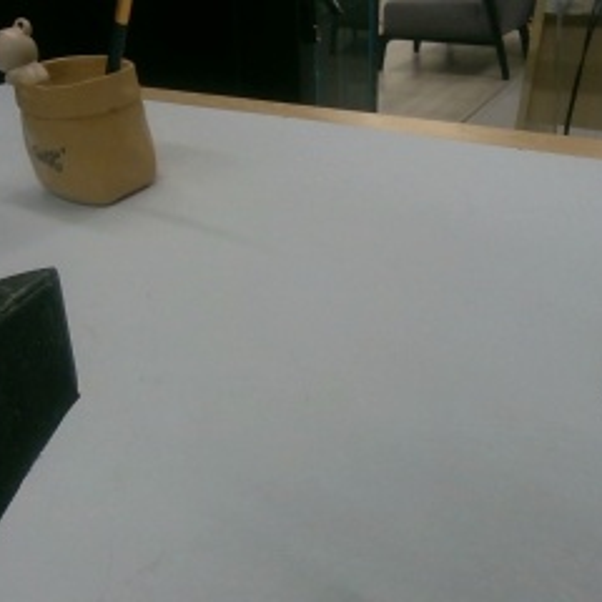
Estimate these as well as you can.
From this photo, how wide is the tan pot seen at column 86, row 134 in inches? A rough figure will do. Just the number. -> 3
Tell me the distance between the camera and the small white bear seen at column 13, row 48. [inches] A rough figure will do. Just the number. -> 13
